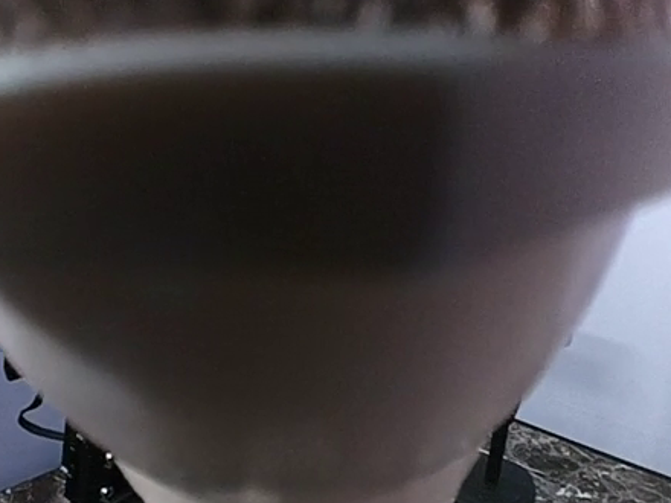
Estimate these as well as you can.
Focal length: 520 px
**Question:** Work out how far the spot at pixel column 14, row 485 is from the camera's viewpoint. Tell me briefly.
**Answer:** I'd estimate 0.539 m.

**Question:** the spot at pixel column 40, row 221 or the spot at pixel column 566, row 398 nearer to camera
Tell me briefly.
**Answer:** The spot at pixel column 40, row 221 sits closer.

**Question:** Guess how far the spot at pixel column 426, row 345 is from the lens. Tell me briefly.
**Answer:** It's about 0.046 m away.

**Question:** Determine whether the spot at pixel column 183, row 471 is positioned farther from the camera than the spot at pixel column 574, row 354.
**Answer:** No.

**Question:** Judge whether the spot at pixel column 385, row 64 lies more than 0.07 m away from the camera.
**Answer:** No.

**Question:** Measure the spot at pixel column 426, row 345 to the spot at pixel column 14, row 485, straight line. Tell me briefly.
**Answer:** Estimated: 0.711 m.

